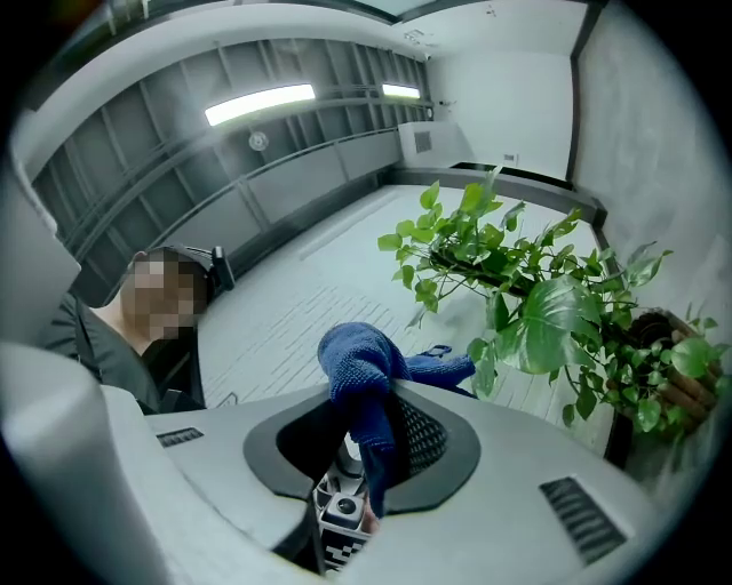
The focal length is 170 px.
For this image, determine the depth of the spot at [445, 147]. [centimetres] 290.6 cm, roughly.
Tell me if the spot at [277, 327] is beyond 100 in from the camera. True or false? false
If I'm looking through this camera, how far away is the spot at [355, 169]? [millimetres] 2183 mm from the camera.
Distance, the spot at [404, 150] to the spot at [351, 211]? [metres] Around 1.640 m, point to point.
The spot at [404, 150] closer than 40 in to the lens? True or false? false
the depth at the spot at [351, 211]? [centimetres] It's 236.7 cm away.
